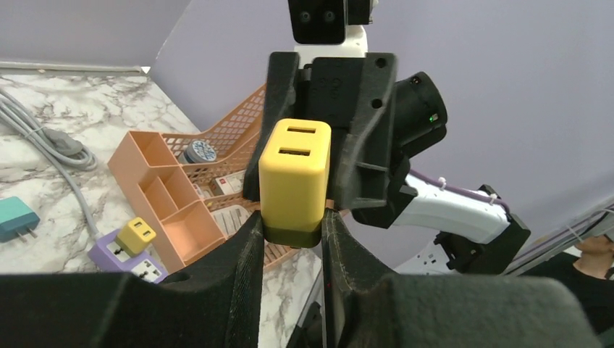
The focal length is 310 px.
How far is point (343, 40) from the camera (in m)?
0.23
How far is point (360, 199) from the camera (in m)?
0.19
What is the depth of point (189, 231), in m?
0.57
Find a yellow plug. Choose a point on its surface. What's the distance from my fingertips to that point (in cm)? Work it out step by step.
Where the fingertips would meet: pixel (294, 217), depth ≈ 14.9 cm
Yellow plug: pixel (295, 157), depth ≈ 12.1 cm
Ahead = object depth - fingertip depth = 12.1 - 14.9 = -2.8 cm
Right of the fingertips ≈ 0.2 cm
Down from the fingertips ≈ -2.6 cm
Total distance = √(ahead² + right² + down²) = √((-2.8)² + 0.2² + (-2.6)²) = 3.8 cm
